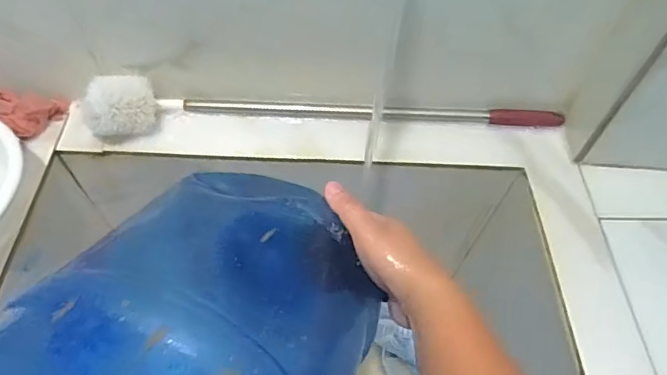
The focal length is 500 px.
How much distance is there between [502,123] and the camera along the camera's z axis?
0.66 metres

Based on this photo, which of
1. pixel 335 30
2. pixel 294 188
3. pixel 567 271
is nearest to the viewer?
pixel 294 188

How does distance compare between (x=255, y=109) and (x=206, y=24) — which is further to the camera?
(x=255, y=109)

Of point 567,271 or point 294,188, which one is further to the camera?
point 567,271

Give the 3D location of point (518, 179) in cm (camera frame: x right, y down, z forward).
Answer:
(24.5, -1.0, 66.1)

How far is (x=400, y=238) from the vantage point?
417 millimetres

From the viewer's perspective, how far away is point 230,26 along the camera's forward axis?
593 mm

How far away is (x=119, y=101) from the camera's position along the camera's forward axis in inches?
22.68

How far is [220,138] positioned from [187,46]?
0.391ft

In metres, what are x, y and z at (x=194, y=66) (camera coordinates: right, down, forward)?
(-0.172, -0.149, 0.615)

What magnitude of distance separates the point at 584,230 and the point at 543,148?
4.59 inches

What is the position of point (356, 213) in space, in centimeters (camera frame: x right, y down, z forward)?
(2.0, 2.2, 43.1)

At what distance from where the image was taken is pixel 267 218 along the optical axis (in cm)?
39.9

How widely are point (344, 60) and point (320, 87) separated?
0.05 metres

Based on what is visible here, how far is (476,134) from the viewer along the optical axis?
25.69 inches

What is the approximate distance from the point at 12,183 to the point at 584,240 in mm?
614

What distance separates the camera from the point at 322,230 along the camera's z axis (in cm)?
42.2

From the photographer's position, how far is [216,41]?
60.0 cm

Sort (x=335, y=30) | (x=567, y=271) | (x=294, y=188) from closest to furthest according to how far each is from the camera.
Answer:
1. (x=294, y=188)
2. (x=567, y=271)
3. (x=335, y=30)

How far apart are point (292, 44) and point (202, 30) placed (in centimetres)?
10.8

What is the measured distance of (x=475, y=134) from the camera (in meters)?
0.65

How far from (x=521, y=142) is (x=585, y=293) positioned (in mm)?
204

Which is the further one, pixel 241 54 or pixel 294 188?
pixel 241 54
